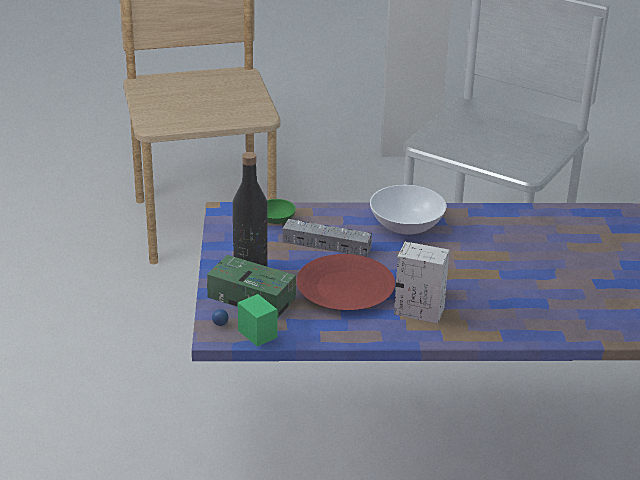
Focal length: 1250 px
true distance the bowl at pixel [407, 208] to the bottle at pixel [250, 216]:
1.7 ft.
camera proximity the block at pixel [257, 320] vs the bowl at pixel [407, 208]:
The block.
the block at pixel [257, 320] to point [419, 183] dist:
6.3 ft.
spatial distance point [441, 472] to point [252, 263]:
2.7 ft.
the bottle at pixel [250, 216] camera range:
8.8 ft.
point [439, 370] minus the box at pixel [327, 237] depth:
2.0 ft.
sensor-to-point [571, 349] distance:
8.5 ft.
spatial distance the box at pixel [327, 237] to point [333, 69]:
7.8 ft.
